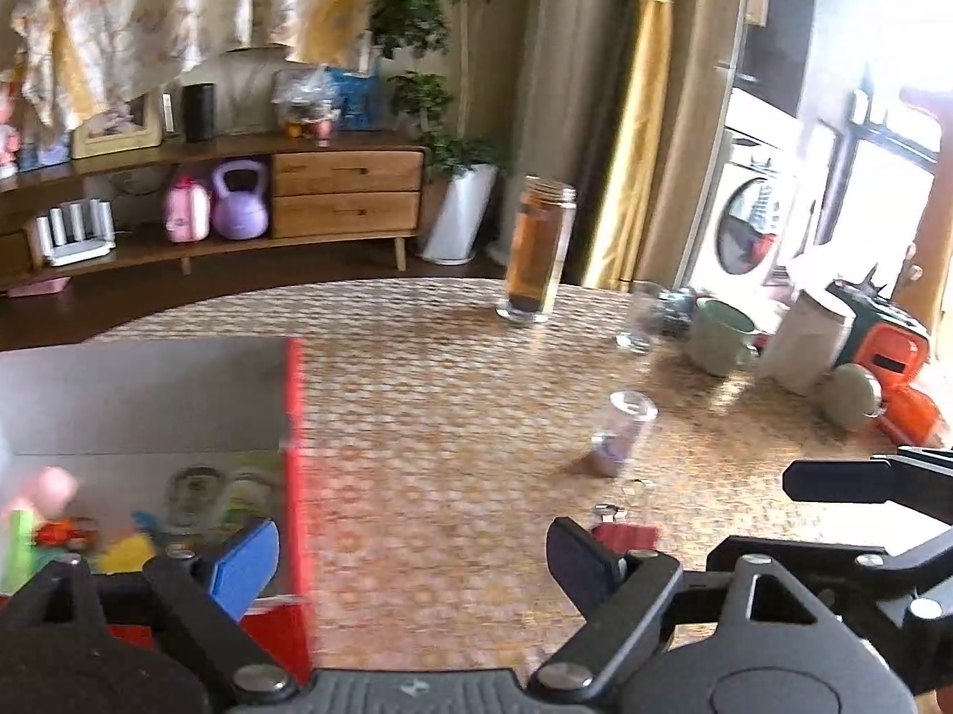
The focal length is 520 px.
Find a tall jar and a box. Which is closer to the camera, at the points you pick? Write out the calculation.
Tall jar: at (547, 203), depth: about 53.7 cm
Box: at (124, 416), depth: about 36.5 cm
Compare the depths: 36.5 < 53.7
Closer: box
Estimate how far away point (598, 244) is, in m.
1.71
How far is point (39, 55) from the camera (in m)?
1.06
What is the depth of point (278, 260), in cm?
184.6
